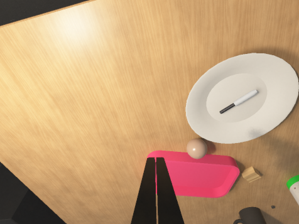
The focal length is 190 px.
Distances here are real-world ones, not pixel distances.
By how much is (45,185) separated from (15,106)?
0.887ft

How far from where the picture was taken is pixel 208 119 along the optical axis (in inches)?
14.62

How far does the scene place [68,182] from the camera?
1.711 ft

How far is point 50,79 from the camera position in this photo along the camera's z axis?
1.104 feet

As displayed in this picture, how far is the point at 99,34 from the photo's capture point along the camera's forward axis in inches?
11.34

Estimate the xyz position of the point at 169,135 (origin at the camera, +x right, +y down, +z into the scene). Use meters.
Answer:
(0.043, 0.052, 0.409)

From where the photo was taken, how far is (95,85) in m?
0.341

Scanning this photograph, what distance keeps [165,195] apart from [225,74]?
253mm

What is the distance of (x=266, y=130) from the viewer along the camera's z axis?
1.201 feet

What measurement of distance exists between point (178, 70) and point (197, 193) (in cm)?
34.9

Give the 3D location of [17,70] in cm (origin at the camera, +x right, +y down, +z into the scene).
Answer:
(-22.9, -7.1, 32.8)

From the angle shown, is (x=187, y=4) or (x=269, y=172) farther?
(x=269, y=172)

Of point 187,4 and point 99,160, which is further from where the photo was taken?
point 99,160

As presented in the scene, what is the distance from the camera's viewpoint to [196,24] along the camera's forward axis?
0.905 ft

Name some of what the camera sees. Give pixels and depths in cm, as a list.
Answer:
- plate (235, 85): 32.9 cm
- tray (199, 174): 48.3 cm
- plug (240, 100): 33.7 cm
- ball (196, 148): 37.9 cm
- block (251, 174): 45.5 cm

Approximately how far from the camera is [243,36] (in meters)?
0.284

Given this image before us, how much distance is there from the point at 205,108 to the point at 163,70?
0.369 ft
